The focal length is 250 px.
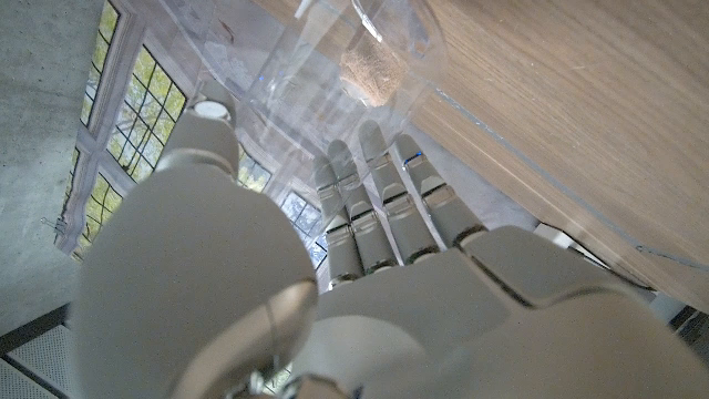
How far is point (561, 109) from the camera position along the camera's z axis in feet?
0.67

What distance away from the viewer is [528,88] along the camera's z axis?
8.18 inches

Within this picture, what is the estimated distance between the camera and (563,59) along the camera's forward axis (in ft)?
0.53

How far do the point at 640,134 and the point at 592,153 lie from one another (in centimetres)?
5.9

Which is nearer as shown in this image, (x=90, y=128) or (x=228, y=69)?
(x=228, y=69)

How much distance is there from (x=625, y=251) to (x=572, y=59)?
425 mm

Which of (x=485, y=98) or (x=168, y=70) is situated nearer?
(x=485, y=98)

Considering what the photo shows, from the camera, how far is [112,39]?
637 mm

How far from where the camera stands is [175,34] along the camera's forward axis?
608mm

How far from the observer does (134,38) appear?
625mm

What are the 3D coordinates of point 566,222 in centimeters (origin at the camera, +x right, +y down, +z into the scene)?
(42.0, 2.9, 47.6)

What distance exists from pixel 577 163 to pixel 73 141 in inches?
52.98

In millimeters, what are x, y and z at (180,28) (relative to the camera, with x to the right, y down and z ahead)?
(-414, -399, 603)

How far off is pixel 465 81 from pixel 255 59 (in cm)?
53.0

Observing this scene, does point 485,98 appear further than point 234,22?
No

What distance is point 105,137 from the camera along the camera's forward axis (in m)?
0.70

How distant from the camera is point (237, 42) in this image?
0.60 meters

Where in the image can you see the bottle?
(332,54)
